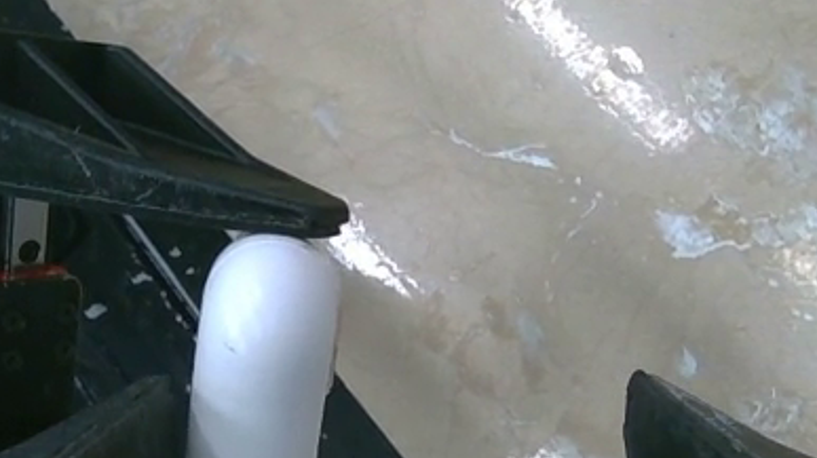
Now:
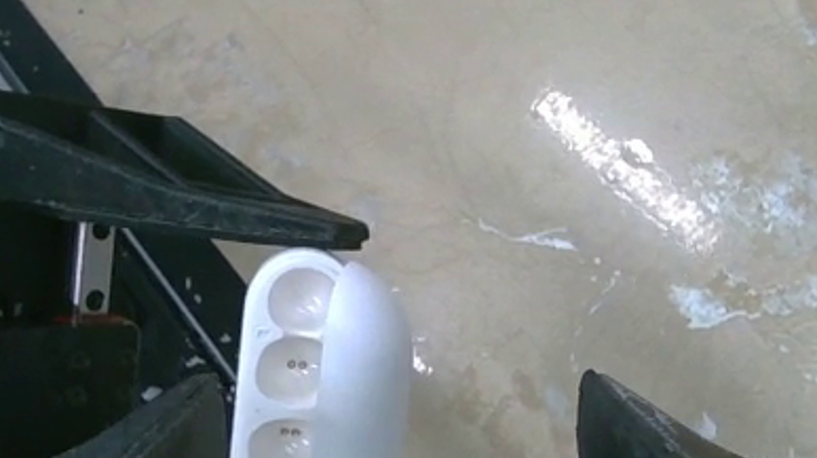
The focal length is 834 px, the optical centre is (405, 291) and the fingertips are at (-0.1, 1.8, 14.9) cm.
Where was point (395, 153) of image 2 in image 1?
[360, 53]
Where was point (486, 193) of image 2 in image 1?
[459, 102]
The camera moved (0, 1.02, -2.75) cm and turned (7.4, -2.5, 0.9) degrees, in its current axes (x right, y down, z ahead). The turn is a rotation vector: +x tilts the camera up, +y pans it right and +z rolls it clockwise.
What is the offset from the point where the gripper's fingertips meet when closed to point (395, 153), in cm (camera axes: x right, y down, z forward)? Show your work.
In image 1: (360, 53)
Lens distortion: small, but the parallax is too slight for a reliable depth
Depth ≈ 40.2 cm
Right of the camera = (x - centre x) * depth / focal length = (395 - 405) * 40.2 / 834 = -0.5 cm
Down from the camera = (y - centre y) * depth / focal length = (153 - 291) * 40.2 / 834 = -6.7 cm
From the fingertips = (right, down, depth) - fingertips = (-0.5, -6.7, 40.2) - (-0.1, 1.8, 14.9) = (-0.4, -8.5, 25.3) cm
Would the fingertips close on that exact spot? no
